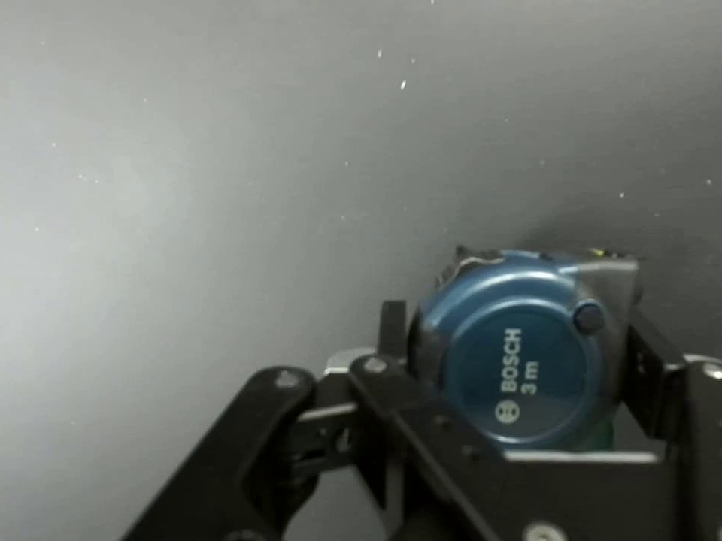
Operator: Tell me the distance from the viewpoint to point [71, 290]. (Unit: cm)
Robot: 22.5
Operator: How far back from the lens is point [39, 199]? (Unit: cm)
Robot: 21.9
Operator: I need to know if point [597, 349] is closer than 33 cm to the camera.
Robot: Yes.
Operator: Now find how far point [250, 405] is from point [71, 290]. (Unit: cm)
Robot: 14.8
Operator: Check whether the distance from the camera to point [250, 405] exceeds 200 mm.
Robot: No.
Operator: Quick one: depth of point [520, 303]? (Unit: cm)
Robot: 14.0
